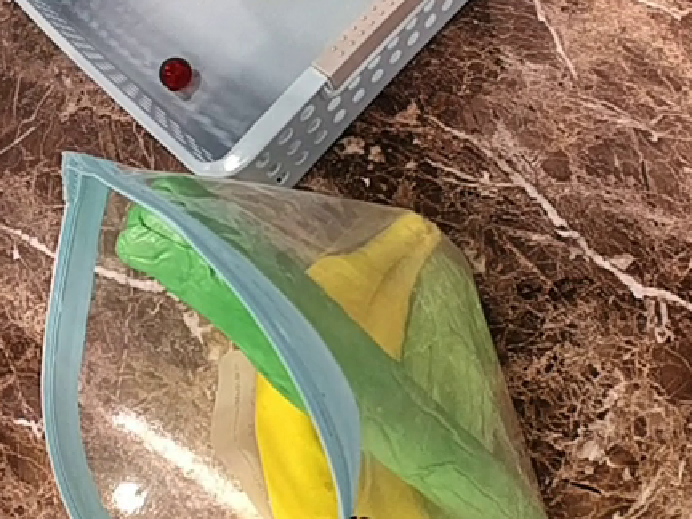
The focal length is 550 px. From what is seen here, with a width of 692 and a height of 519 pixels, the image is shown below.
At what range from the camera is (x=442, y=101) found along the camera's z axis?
0.290 m

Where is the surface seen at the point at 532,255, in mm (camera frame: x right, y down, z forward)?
(94, -2, 265)

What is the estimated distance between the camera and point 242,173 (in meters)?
0.223

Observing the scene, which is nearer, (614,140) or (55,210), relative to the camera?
(614,140)

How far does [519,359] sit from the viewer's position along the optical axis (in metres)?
0.257

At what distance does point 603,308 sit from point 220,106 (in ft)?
0.793

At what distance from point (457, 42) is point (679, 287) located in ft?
0.597

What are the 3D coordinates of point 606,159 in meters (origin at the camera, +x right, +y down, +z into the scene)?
(0.138, -0.053, 0.266)

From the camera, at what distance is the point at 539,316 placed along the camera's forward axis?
0.259 m

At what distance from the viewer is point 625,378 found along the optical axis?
24.4cm

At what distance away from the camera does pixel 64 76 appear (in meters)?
0.352

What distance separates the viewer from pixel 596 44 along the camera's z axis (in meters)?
0.278

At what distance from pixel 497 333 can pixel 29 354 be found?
287 mm

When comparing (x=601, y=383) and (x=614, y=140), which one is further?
(x=614, y=140)

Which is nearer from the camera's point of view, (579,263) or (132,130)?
(579,263)

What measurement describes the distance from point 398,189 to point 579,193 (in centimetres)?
9.5

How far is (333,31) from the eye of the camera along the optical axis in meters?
0.308

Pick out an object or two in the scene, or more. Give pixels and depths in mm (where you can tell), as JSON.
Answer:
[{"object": "clear crinkly zip-top bag", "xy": [149, 425]}, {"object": "marble counter", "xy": [678, 358], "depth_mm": 240}, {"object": "yellow banana", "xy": [293, 471]}]
